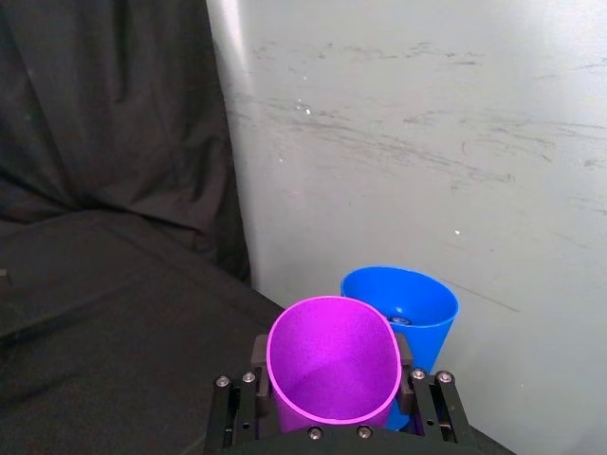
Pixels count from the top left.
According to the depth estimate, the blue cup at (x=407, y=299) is 11.4 in from the camera.
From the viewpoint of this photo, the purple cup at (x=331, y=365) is 6.8 in away.
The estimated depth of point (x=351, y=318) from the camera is 6.5 in.
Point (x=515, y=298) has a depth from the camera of 20.9 in.
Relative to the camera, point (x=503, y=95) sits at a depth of 18.0 in.
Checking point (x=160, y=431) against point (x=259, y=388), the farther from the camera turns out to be point (x=160, y=431).
